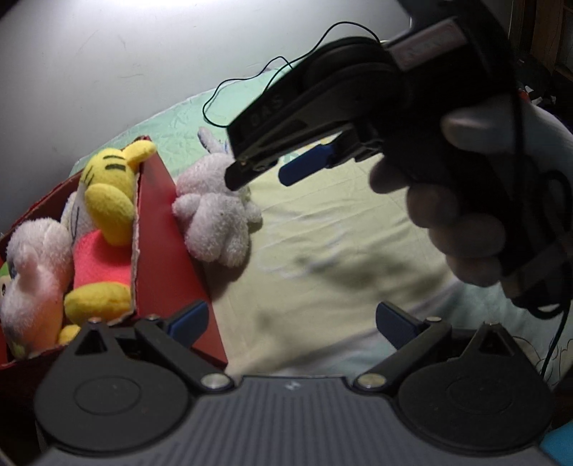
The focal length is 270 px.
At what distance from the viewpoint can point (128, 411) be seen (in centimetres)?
4.0

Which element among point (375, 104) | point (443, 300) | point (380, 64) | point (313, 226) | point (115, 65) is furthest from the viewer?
point (115, 65)

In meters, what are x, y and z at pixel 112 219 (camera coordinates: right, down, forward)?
(-0.112, -0.012, 0.135)

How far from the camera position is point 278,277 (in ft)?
0.841

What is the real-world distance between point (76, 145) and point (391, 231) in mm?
729

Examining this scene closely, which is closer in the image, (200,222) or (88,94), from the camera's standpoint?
(200,222)

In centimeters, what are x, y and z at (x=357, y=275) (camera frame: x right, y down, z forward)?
(5.9, 3.5, 24.5)

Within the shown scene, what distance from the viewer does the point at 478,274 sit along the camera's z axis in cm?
10.2

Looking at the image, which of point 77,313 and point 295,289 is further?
point 295,289

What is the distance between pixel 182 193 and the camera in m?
0.252

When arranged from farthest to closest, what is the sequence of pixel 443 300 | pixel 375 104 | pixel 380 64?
pixel 443 300
pixel 375 104
pixel 380 64

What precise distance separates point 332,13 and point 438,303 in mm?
685

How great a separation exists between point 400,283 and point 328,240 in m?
0.085

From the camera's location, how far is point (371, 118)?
0.109 m

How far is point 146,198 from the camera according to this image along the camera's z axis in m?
0.171

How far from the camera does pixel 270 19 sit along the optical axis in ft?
1.526

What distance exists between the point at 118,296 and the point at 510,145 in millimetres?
190

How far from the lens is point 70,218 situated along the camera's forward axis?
6.99 inches

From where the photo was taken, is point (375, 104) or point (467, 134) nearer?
point (467, 134)

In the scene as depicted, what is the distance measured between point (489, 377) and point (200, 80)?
0.685 metres

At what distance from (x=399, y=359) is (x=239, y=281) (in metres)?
0.210

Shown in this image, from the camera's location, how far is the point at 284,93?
3.69 inches

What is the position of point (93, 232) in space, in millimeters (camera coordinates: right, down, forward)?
(-143, -4, 149)
